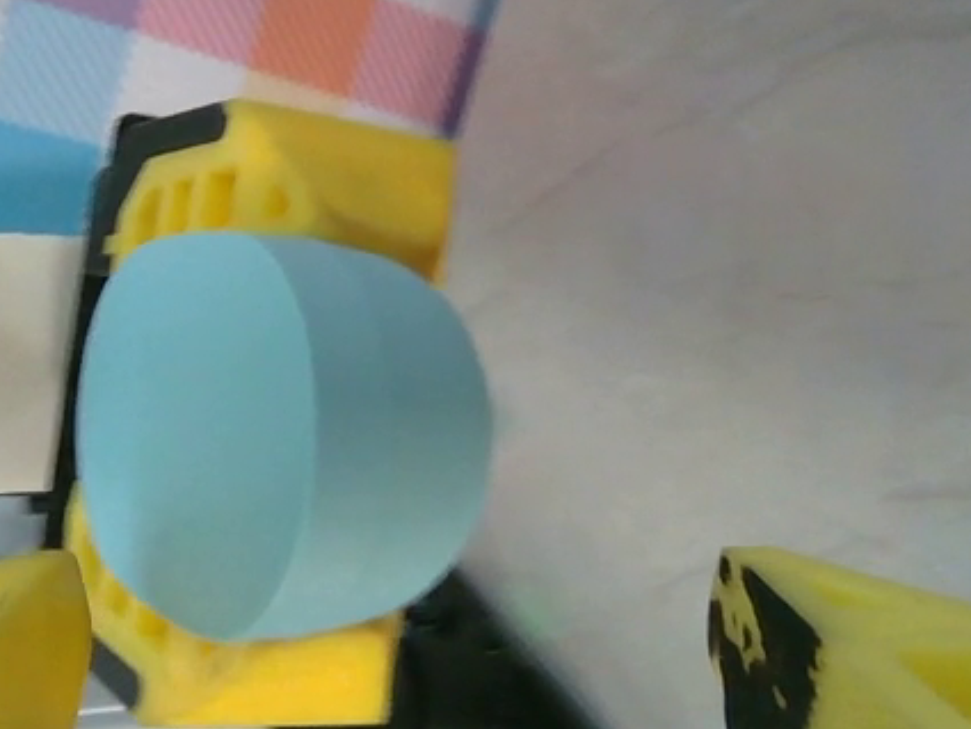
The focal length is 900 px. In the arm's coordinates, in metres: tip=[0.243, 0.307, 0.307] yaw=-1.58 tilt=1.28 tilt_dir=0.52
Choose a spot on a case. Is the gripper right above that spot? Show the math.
Case: pixel (279, 437)
Where the gripper would land: (396, 595)
Error right in the image ≈ 0.014 m (measured in the arm's xy plane; from this camera angle, the point appears left of the landing spot)
Error up in the image ≈ 0.010 m
Image right, in the arm's axes = (cos(yaw), sin(yaw)) = (cos(-1.58), sin(-1.58)) = (-0.009, -1.000)
Image up, in the arm's axes = (-sin(yaw), cos(yaw)) = (1.000, -0.009)
Move = error right * image right + error up * image up = 0.014 * (-0.009, -1.000) + 0.010 * (1.000, -0.009) = (0.010, -0.014) m
New position = tip + move = (0.243, 0.307) + (0.010, -0.014) = (0.253, 0.293) m
Length of the move = sqrt(0.010^2 + (-0.014)^2) = 0.017 m
Lined up (within 0.02 m)? 0.017 < 0.02, so yes
